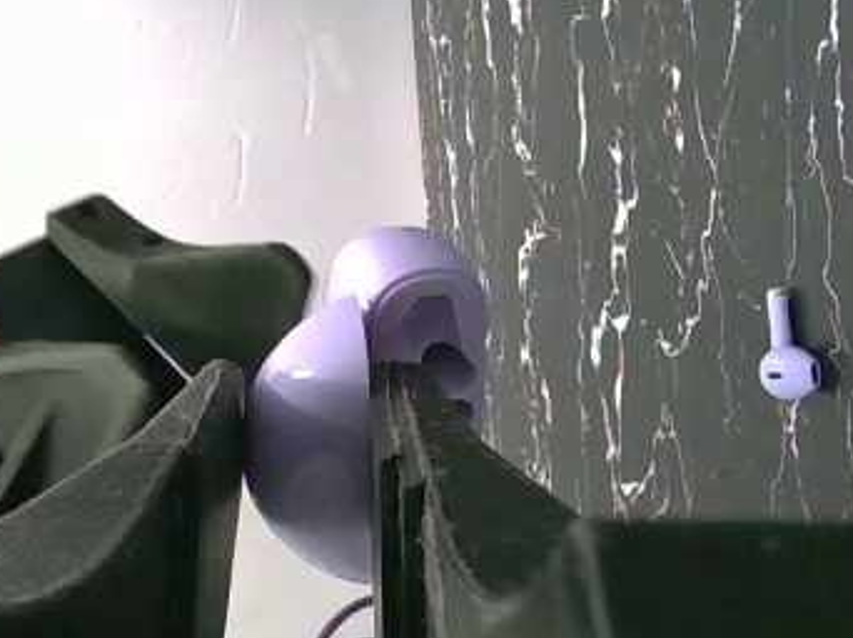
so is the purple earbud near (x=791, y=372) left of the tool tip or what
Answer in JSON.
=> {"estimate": false}
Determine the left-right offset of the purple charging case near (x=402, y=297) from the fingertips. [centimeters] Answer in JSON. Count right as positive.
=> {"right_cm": 1.4}
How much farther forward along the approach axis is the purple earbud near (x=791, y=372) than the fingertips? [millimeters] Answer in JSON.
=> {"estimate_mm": 70}
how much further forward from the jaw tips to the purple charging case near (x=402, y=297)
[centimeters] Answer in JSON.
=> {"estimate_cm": 0.7}
